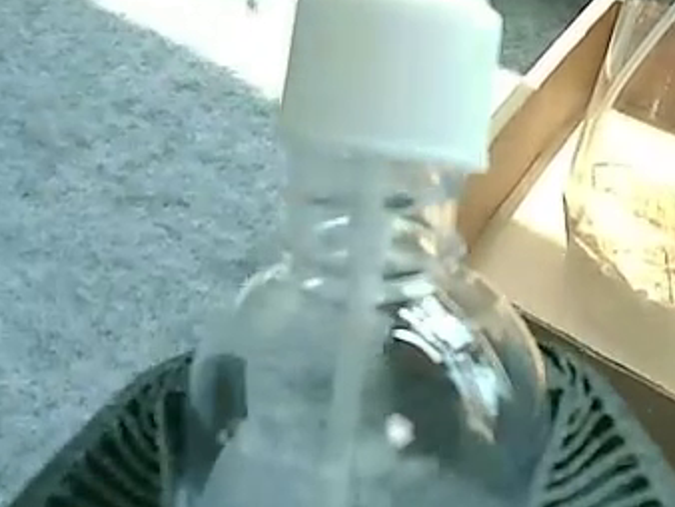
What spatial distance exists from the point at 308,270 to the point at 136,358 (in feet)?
0.539

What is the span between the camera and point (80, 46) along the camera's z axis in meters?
0.340

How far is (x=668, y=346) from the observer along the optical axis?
257 mm

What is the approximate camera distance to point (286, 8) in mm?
366

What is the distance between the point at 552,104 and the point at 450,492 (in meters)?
0.214

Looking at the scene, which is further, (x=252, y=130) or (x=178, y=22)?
(x=178, y=22)

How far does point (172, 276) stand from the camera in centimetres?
26.8

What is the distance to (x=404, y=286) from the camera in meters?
0.092

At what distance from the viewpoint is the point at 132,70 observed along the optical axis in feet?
1.089

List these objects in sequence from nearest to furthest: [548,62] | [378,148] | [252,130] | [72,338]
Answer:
[378,148], [72,338], [548,62], [252,130]

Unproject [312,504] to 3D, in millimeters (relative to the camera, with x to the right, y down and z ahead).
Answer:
(-3, 28, 103)

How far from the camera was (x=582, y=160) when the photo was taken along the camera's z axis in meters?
0.297

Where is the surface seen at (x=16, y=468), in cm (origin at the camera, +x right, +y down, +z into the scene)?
(-7.6, 5.1, 22.6)

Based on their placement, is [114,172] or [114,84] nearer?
[114,172]

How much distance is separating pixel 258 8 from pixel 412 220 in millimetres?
295

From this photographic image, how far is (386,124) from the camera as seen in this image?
0.084 meters

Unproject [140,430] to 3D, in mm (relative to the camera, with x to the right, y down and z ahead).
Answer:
(-22, 20, 104)

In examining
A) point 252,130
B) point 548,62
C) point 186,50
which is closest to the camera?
point 548,62

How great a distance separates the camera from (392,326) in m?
0.093

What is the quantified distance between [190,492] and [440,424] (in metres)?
0.029

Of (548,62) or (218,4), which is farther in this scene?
(218,4)
